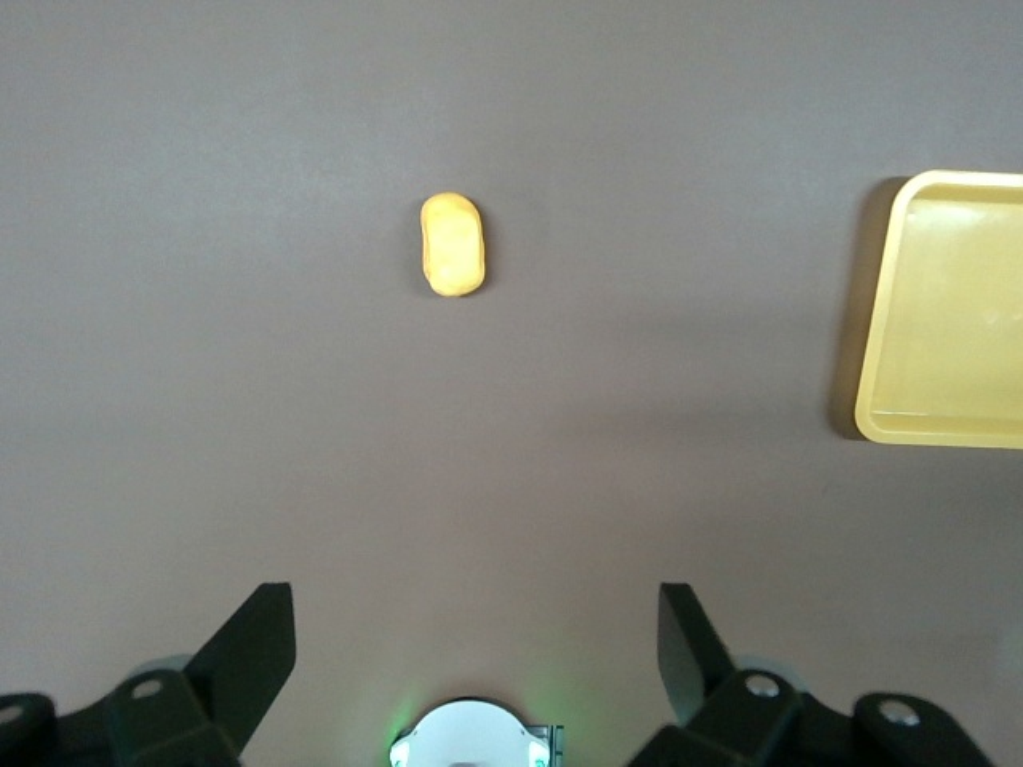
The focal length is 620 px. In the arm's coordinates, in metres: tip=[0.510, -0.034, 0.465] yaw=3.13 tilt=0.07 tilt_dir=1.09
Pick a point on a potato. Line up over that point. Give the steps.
Potato: pixel (451, 243)
Where the gripper would land: (520, 382)
Error right in the picture ≈ -0.056 m
Error up in the picture ≈ 0.133 m
Picture right, in the arm's axes = (cos(yaw), sin(yaw)) = (cos(3.13), sin(3.13)) = (-1.000, 0.012)
Picture up, in the arm's axes = (-sin(yaw), cos(yaw)) = (-0.012, -1.000)
Move = error right * picture right + error up * picture up = -0.056 * (-1.000, 0.012) + 0.133 * (-0.012, -1.000) = (0.054, -0.134) m
Target = tip + move = (0.510, -0.034) + (0.054, -0.134) = (0.564, -0.168) m
Length of the move = sqrt(0.054^2 + (-0.134)^2) = 0.144 m
Lined up already (within 0.02 m)? 0.144 >= 0.02, so no
